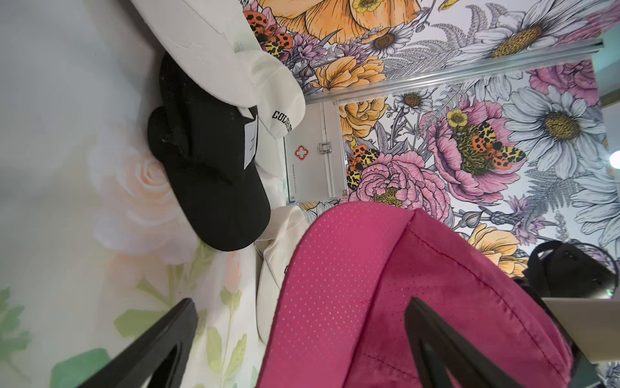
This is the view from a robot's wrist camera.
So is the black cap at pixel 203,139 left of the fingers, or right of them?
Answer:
Left.
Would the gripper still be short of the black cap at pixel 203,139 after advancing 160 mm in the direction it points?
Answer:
No.
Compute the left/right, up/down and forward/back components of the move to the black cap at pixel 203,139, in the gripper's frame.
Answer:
Left by 83 mm, up by 40 mm, forward by 116 mm.
